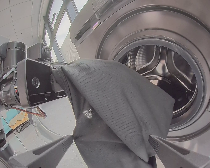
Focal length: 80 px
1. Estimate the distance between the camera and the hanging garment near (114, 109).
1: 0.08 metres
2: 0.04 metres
1
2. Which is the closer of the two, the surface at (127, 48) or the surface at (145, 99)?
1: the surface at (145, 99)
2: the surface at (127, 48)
1
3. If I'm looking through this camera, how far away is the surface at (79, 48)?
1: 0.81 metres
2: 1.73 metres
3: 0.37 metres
3
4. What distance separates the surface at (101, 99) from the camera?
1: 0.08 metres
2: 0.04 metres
1
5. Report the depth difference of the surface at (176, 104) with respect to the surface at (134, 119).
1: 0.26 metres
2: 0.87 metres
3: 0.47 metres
1
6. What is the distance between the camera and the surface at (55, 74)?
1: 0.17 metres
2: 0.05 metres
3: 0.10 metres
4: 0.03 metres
3
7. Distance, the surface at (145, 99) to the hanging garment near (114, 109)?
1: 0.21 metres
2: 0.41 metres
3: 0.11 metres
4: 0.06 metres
4
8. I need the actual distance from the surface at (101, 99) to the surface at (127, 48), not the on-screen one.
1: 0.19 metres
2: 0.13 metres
1
